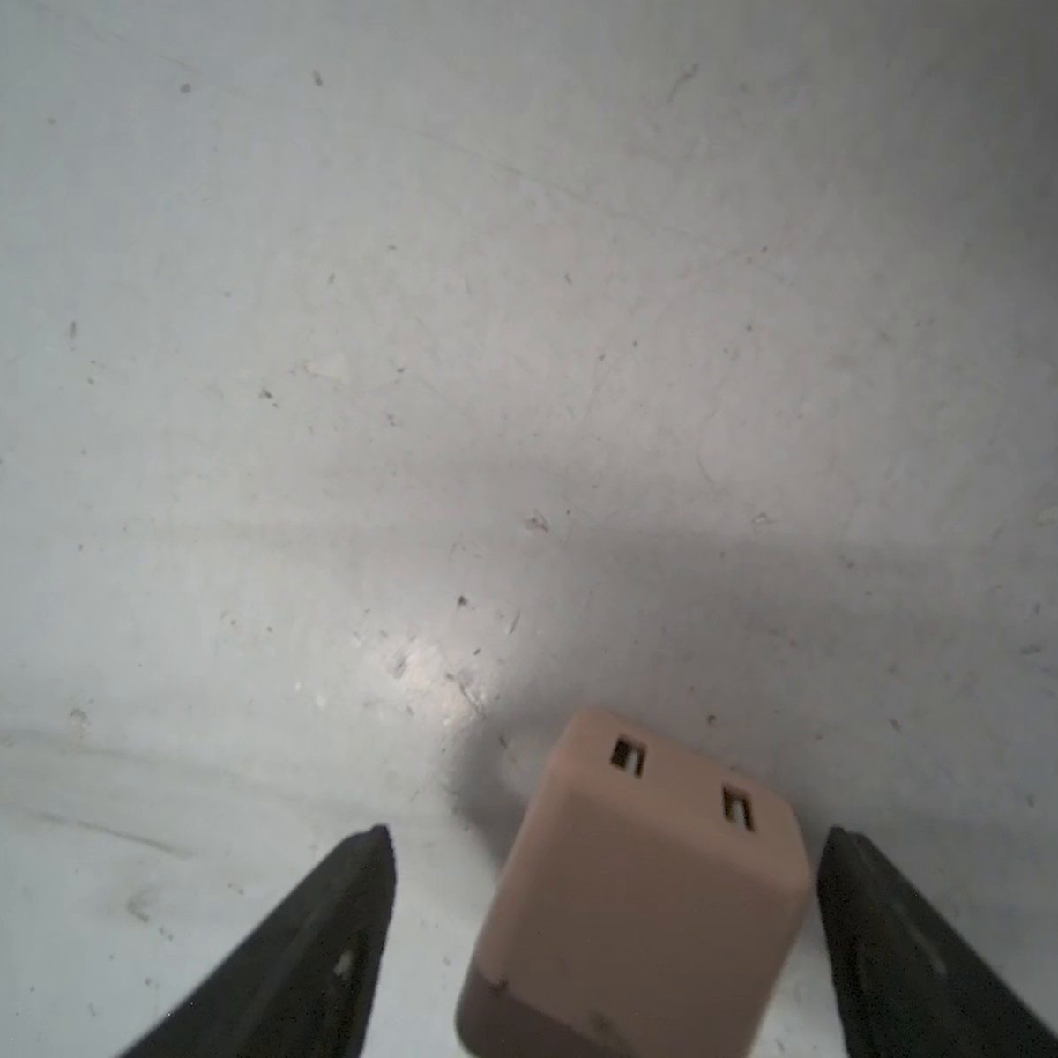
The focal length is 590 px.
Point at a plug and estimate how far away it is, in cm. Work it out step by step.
Location: (655, 887)
Opposite edges: (504, 869), (775, 978)
Size in pixels = √((775 − 504)² + (978 − 869)²) = 292 px
Physical size ≈ 3.9 cm
Depth = focal length × physical size / size in pixels = 590 × 3.9 / 292 = 7.9 cm
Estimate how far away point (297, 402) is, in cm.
10.9
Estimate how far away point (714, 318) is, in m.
0.096
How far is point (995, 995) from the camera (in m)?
0.063
